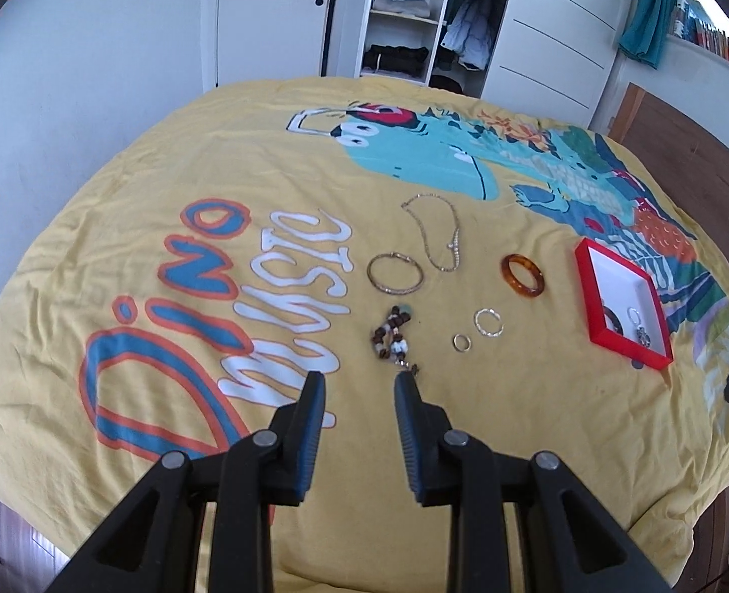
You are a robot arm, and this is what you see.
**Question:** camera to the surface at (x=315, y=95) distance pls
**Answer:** Around 814 millimetres.

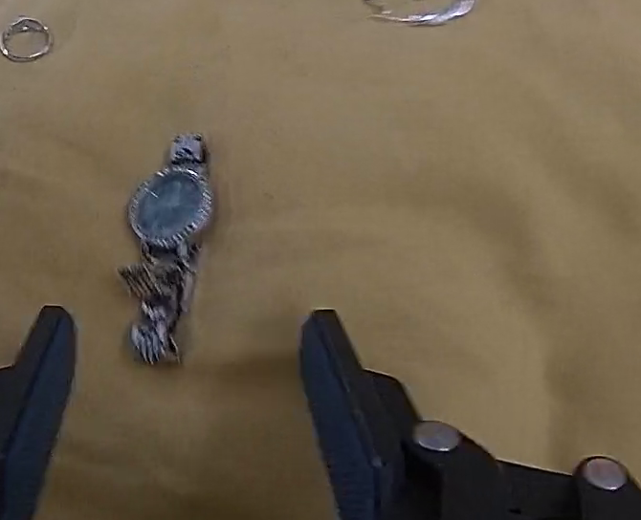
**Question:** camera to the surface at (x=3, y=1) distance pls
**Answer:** Around 192 millimetres.

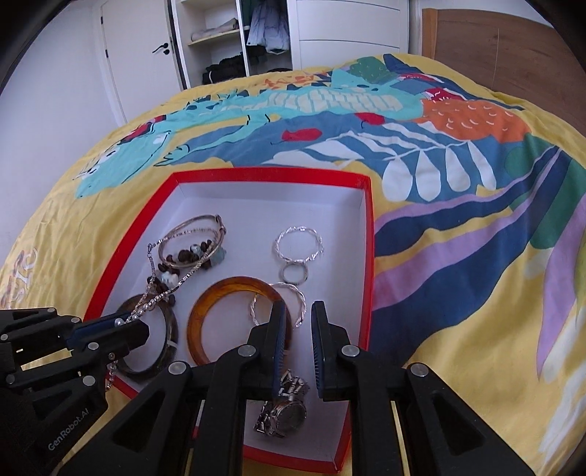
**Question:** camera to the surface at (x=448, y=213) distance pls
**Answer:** Around 179 millimetres.

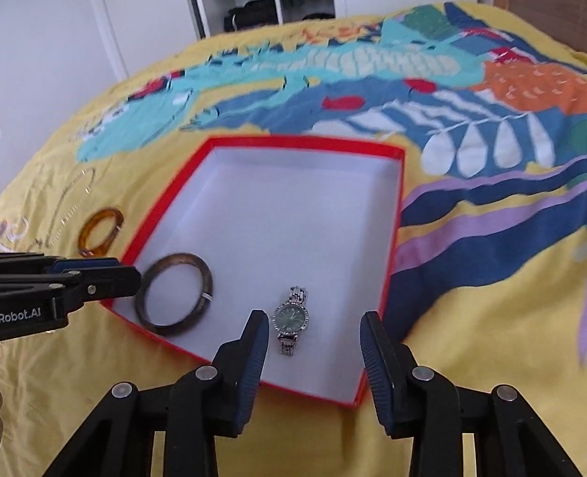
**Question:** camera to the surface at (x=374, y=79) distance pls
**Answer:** Around 409 millimetres.

